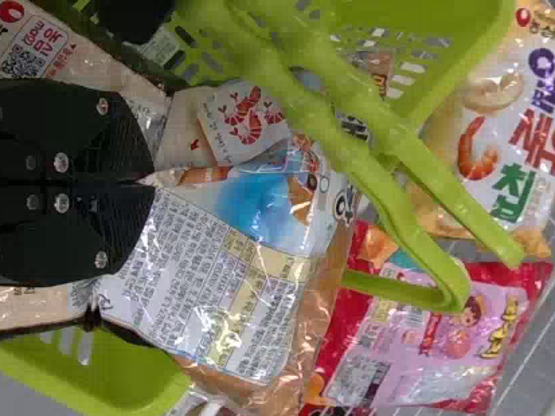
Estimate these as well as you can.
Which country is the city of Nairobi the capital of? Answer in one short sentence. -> Nairobi is the capital of Kenya.
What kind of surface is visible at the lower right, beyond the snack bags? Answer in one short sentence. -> It is a plain grey surface with thin lines across it.
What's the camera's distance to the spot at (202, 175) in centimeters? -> 16.4
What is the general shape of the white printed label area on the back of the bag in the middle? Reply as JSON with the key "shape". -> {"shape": "roughly rectangular"}
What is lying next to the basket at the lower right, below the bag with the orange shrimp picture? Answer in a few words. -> A pink and red snack bag
